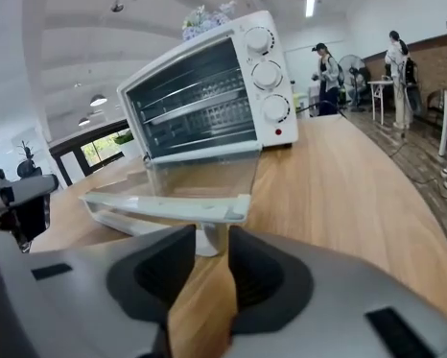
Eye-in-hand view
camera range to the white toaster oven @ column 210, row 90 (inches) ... 11
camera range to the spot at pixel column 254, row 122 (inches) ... 11
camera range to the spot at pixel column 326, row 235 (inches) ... 5
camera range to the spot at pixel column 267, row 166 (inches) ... 10
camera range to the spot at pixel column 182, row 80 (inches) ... 11
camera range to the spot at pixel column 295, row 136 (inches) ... 10
